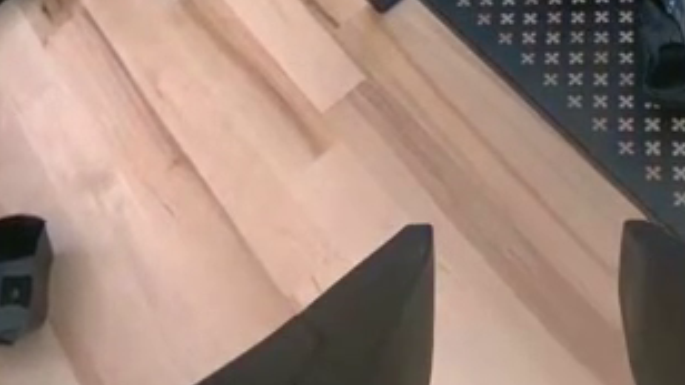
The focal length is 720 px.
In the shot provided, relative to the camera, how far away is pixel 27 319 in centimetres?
52.0

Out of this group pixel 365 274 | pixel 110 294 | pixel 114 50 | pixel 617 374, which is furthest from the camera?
pixel 114 50

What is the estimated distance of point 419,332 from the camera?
85 millimetres

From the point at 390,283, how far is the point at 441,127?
409mm

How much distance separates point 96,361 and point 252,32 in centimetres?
25.6

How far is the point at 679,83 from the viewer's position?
0.275 meters

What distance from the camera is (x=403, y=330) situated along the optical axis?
0.075 m

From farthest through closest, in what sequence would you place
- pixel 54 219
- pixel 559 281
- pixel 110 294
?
pixel 54 219
pixel 110 294
pixel 559 281

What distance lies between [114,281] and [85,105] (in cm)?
15.3

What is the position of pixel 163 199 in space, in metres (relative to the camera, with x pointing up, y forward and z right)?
(-0.003, 0.541, -0.123)

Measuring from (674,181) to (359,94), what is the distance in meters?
0.272

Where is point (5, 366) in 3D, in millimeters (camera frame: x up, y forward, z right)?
(-114, 537, -221)

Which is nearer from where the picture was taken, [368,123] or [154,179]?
[368,123]

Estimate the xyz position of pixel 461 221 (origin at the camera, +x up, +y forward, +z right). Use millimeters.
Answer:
(-18, 454, 76)

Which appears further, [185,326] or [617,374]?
[185,326]

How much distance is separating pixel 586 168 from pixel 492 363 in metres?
0.132

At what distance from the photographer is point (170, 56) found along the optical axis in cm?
59.0

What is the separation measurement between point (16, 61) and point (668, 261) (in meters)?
0.650

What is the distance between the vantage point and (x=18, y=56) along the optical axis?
646 millimetres

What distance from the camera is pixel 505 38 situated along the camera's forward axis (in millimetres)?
336

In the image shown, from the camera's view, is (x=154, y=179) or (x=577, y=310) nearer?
(x=577, y=310)

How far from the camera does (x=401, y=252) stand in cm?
9.3

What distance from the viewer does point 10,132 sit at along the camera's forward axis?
24.26 inches
